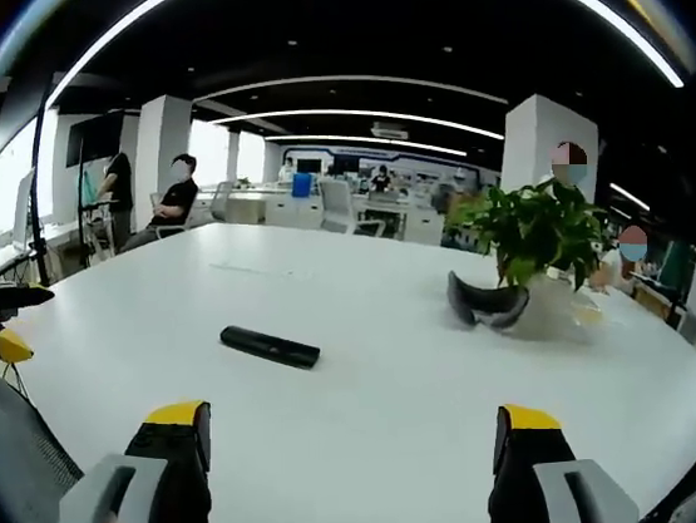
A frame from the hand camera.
### Is pixel (163,93) further away from the camera than pixel (393,334)? Write 1 for yes and 0 for no.
1

### Is pixel (262,119) further away from the camera than pixel (344,443)? Write 1 for yes and 0 for no.
1

### Is pixel (281,77) further away from the camera than pixel (197,262)? Write 1 for yes and 0 for no.
1

### What's the z-distance of pixel (378,233) from the camera? Use m.
2.30

### Tell me how far it is between pixel (393,334) and pixel (262,119). Use m.
5.55

### how far pixel (344,443) from pixel (197,262)
Use m.
0.64

